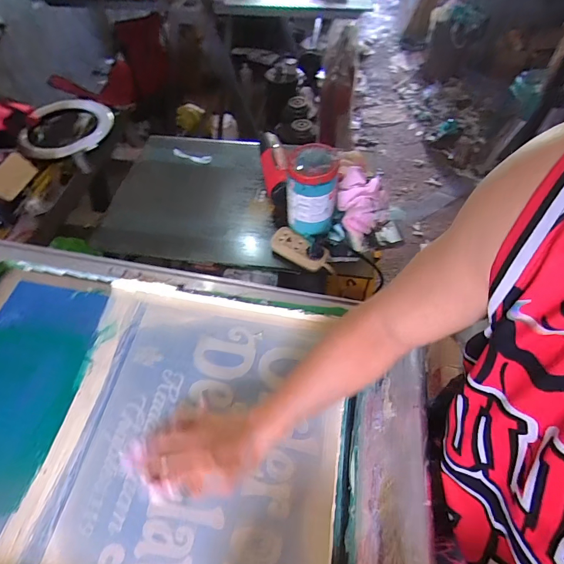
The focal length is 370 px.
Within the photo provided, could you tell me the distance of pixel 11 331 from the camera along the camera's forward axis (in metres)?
0.621

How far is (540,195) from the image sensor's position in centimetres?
23.0

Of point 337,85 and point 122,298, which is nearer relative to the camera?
point 122,298

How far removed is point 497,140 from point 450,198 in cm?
59.2

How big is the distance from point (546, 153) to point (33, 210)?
2.928ft

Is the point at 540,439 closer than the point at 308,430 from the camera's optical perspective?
Yes

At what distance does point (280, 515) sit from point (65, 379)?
1.270ft

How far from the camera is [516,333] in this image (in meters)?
0.259

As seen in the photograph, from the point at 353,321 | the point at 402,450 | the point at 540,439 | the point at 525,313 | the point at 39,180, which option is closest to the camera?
the point at 525,313

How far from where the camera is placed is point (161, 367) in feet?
1.927

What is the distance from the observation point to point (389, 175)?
92.49 inches

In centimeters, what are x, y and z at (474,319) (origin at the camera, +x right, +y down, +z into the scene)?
(17.8, 3.5, 34.0)

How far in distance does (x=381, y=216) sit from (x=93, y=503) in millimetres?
686

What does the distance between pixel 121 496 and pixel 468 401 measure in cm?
44.8

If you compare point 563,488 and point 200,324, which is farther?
point 200,324

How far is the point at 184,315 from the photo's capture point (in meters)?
0.644

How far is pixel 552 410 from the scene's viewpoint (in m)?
0.259

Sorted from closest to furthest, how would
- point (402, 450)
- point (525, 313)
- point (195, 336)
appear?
1. point (525, 313)
2. point (402, 450)
3. point (195, 336)

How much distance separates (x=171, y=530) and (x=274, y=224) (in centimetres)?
57.3

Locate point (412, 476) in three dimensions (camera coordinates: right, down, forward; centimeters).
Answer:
(16.2, 24.3, 45.9)

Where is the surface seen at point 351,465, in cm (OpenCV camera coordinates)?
(9.4, 24.8, 49.9)

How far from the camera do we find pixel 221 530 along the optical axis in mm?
472

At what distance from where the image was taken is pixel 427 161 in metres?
2.495
